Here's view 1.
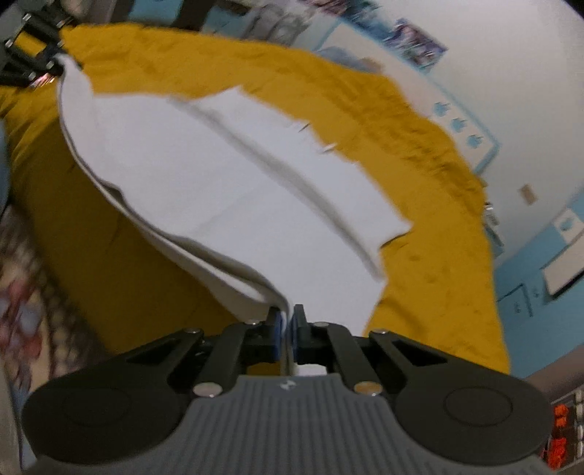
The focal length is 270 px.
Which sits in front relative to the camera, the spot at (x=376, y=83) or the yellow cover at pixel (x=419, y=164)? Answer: The yellow cover at pixel (x=419, y=164) is closest.
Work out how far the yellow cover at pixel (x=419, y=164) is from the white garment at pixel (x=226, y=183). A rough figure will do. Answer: Looks like 1.03 m.
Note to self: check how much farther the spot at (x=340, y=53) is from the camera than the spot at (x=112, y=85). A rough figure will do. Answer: Roughly 1.04 m farther from the camera.
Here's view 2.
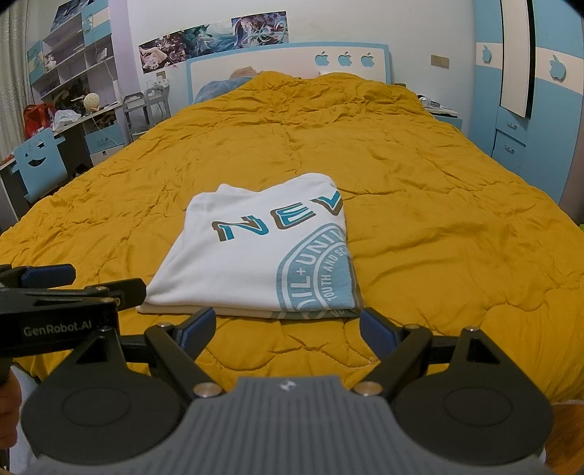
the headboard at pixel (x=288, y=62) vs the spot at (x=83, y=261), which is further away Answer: The headboard at pixel (x=288, y=62) is more distant.
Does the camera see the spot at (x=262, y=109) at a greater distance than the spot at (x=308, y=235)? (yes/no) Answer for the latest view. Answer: yes
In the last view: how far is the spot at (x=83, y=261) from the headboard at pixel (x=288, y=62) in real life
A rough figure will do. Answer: approx 1.97 m
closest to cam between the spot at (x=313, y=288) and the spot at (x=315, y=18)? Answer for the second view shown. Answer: Should be the spot at (x=313, y=288).
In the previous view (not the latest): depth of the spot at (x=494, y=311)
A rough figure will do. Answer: I'd estimate 0.59 m.
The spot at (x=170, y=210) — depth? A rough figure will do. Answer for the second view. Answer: I'd say 0.52 m.
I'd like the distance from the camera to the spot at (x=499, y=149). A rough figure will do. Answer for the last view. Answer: I'd say 1.50 m.
